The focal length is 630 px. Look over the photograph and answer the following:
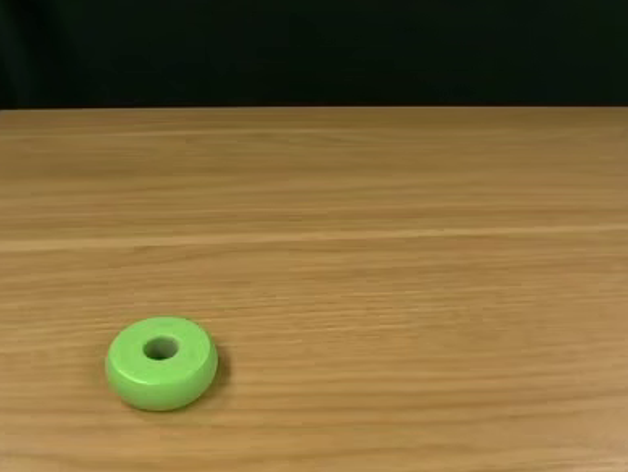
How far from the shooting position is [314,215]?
1.459ft

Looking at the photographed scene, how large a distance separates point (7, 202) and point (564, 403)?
0.380 metres

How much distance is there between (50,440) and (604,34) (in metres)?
0.713

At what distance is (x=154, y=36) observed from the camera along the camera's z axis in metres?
0.677

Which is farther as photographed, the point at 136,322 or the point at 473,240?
the point at 473,240

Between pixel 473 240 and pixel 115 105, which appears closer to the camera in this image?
pixel 473 240

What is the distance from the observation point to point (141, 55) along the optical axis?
2.249 ft

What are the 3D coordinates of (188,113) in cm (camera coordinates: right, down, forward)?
(-11.7, -11.3, 58.6)

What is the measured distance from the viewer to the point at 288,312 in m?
0.355

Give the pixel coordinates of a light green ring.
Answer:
(162, 388)

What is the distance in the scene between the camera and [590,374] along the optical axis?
329 mm

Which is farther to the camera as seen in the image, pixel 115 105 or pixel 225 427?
pixel 115 105

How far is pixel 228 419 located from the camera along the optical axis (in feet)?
0.940

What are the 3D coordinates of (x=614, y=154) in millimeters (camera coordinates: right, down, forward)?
(260, -70, 563)

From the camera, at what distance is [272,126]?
0.571m

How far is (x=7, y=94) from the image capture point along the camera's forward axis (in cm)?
69.0

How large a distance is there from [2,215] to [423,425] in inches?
12.36

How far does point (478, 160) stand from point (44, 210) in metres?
0.346
